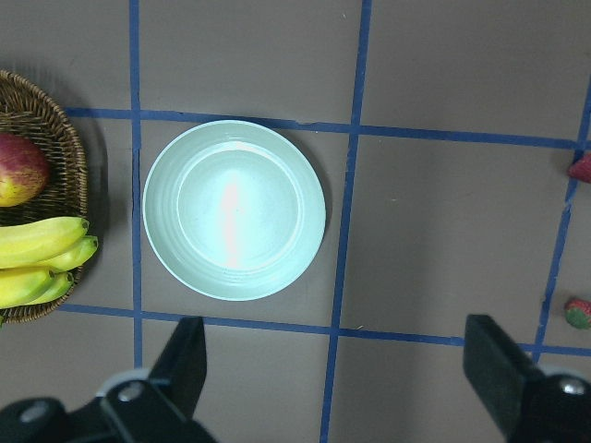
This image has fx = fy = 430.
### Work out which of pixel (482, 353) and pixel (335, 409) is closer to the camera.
pixel (482, 353)

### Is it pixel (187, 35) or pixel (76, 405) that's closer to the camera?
pixel (187, 35)

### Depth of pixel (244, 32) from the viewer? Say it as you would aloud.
forty-five centimetres

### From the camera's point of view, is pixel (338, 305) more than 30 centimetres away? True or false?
true

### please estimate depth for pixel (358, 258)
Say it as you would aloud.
fifty centimetres

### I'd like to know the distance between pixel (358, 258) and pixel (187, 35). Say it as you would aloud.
thirty centimetres

